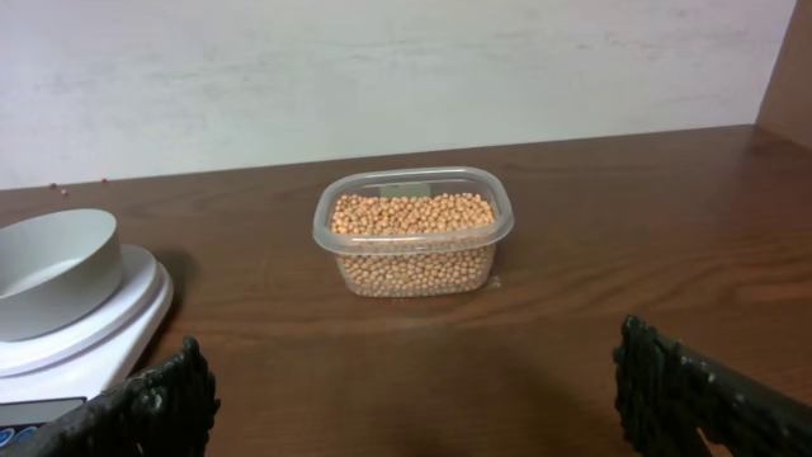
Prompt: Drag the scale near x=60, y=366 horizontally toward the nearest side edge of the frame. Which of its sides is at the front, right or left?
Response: left

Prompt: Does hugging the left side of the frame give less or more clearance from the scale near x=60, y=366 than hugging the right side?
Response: less

